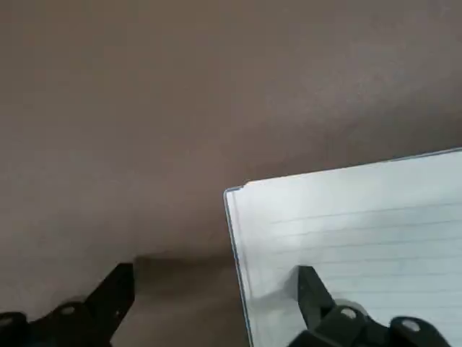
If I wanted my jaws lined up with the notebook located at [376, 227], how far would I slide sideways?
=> Something like 0.080 metres to the right.
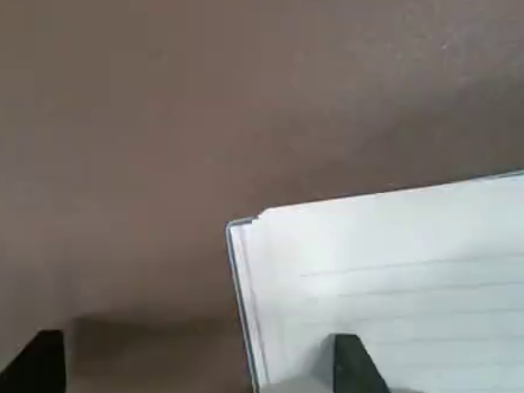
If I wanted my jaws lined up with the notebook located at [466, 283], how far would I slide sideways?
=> Something like 0.082 metres to the right.
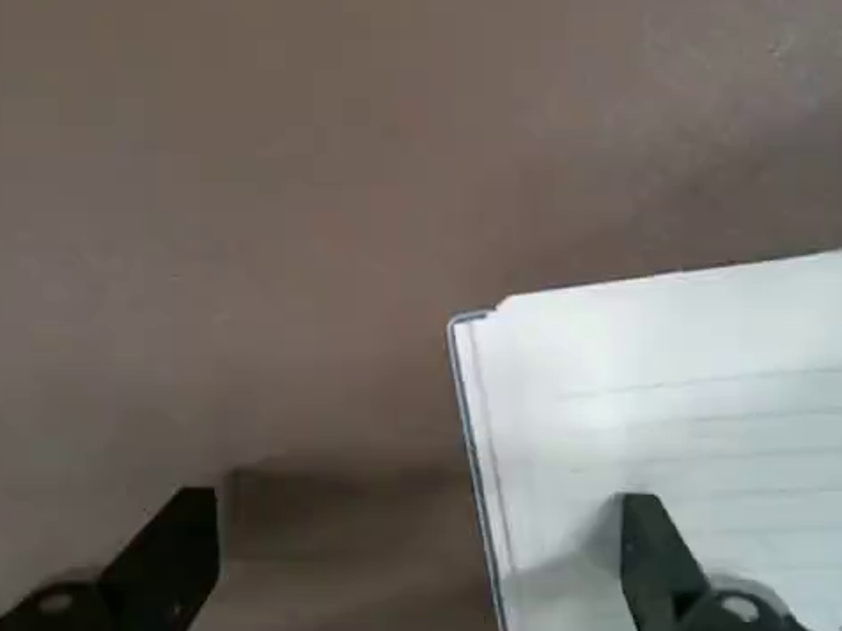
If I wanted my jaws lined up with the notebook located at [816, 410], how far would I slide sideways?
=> Something like 0.081 metres to the right.
